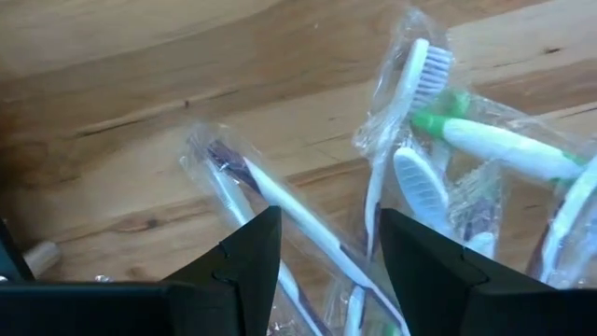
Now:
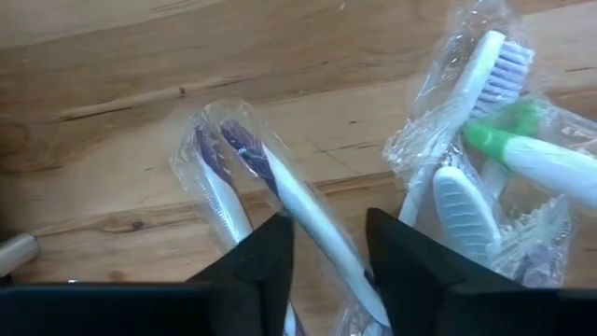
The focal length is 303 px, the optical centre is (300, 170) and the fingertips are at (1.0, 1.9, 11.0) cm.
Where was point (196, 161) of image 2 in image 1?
[204, 162]
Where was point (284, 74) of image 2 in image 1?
[272, 83]
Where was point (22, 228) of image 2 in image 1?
[45, 236]
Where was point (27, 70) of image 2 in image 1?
[45, 94]
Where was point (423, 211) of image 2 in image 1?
[387, 183]
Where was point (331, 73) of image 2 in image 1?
[311, 79]
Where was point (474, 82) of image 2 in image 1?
[411, 80]
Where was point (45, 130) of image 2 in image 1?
[63, 145]
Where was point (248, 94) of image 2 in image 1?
[244, 102]
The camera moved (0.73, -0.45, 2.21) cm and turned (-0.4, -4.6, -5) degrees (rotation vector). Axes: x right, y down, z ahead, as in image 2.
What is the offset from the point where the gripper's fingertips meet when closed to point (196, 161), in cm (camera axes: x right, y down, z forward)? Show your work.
In image 1: (204, 162)
Lens distortion: small
Corrected for the turn = (204, 162) rotated by (0.4, 4.6, 5) degrees = (231, 153)
Parallax in x = 231 - 196 = 35 px
Pixels from centre = 231 - 300 = -69 px
Depth = (focal length * move right - pixels from centre * move ahead) / parallax = (303 * 0.73 - (-69) * 2.21) / 35 = (221.19 - (-152.49)) / 35 = 373.68 / 35 = 10.7 cm
Right of the camera = (x - centre x) * depth / focal length = (196 - 300) * 10.7 / 303 = -3.7 cm
Down from the camera = (y - centre y) * depth / focal length = (161 - 170) * 10.7 / 303 = -0.3 cm
From the fingertips = (right, down, depth) - fingertips = (-3.7, -0.3, 10.7) - (1.0, 1.9, 11.0) = (-4.7, -2.2, -0.3) cm
Between the fingers? no
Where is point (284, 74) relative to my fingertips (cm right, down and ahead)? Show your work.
In image 1: (272, 83)
Lens distortion: small
Corrected for the turn = (272, 83) rotated by (0.4, 4.6, 5) degrees = (304, 80)
Parallax in x = 304 - 284 = 20 px
Pixels from centre = 304 - 300 = 4 px
Depth = (focal length * move right - pixels from centre * move ahead) / parallax = (303 * 0.73 - 4 * 2.21) / 20 = (221.19 - 8.84) / 20 = 212.35 / 20 = 10.6 cm
Right of the camera = (x - centre x) * depth / focal length = (284 - 300) * 10.6 / 303 = -0.6 cm
Down from the camera = (y - centre y) * depth / focal length = (74 - 170) * 10.6 / 303 = -3.4 cm
From the fingertips = (right, down, depth) - fingertips = (-0.6, -3.4, 10.6) - (1.0, 1.9, 11.0) = (-1.6, -5.3, -0.4) cm
Between the fingers? no
